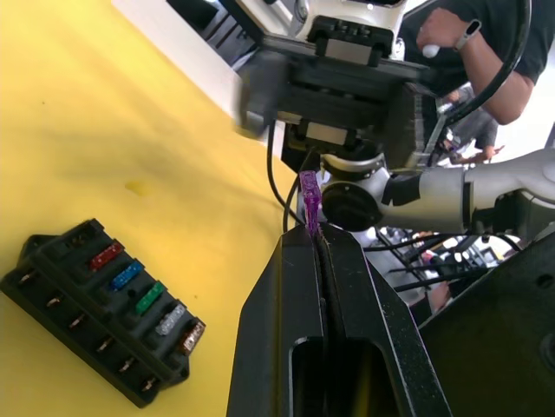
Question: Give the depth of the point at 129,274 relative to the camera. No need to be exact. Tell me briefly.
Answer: Close to 6 inches.

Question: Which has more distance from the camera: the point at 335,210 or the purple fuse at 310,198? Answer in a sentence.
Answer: I'd go with the point at 335,210.

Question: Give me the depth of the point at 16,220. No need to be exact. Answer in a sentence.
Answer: The depth is 7 inches.

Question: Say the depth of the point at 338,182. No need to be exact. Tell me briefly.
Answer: Looks like 14 inches.

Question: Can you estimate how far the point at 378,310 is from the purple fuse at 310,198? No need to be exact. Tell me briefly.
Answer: Estimated: 2 inches.

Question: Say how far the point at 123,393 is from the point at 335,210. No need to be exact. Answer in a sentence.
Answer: It comes to 11 inches.

